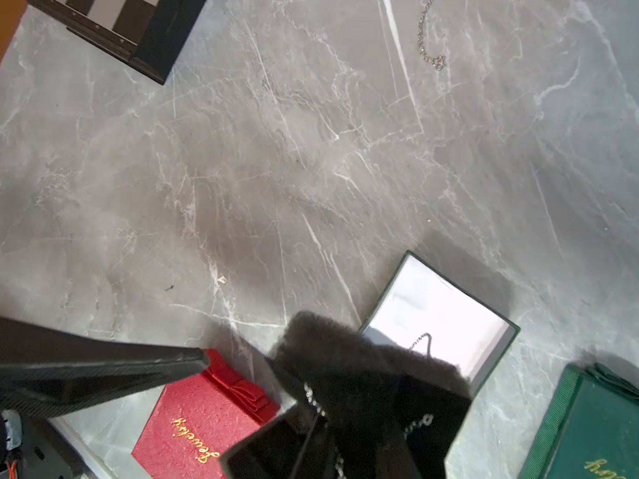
depth of the surface at (516, 71)
Tell me briefly. Maybe 21.5 centimeters.
depth of the surface at (29, 68)
Tell me briefly. Maybe 40.1 centimeters.
depth of the surface at (95, 389)
Tell me briefly. Maybe 13.9 centimeters.
